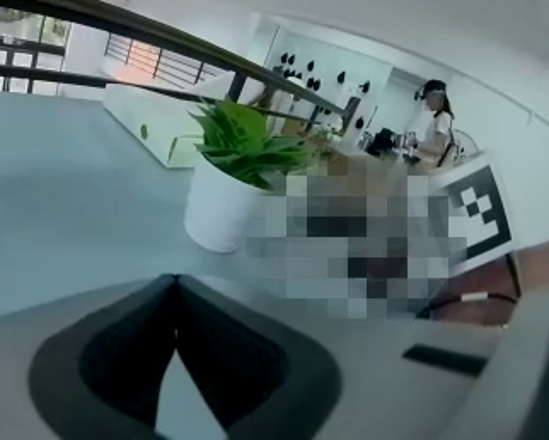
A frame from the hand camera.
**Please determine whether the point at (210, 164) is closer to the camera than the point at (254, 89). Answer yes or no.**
Yes

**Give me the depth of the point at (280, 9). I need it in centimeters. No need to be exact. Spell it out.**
Three hundred thirty-nine centimetres

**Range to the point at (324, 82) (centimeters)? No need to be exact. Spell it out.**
Five hundred twenty-one centimetres

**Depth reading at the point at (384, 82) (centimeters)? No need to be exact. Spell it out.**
Four hundred ninety centimetres

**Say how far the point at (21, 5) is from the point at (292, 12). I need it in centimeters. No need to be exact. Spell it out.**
Four hundred twenty-four centimetres

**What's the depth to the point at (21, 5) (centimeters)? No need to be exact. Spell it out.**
Twenty-four centimetres

